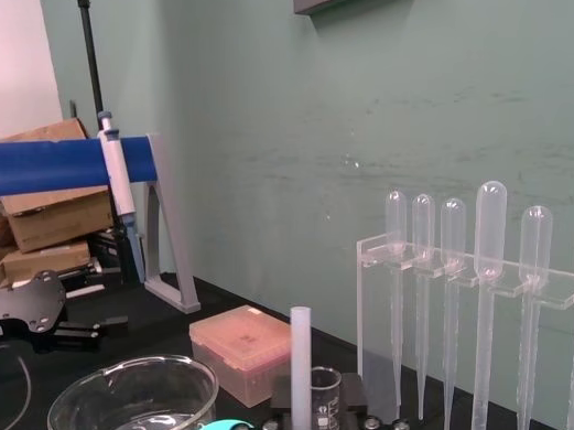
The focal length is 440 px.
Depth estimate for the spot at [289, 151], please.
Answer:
I'd say 97.8 cm.
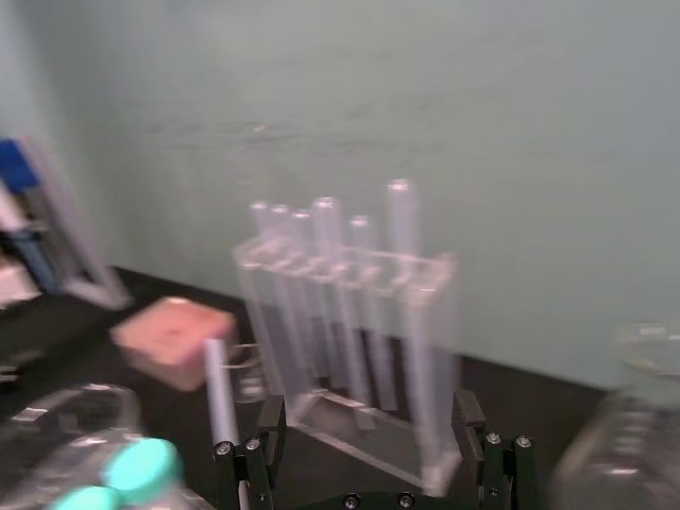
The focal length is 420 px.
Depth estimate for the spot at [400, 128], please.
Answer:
I'd say 65.0 cm.
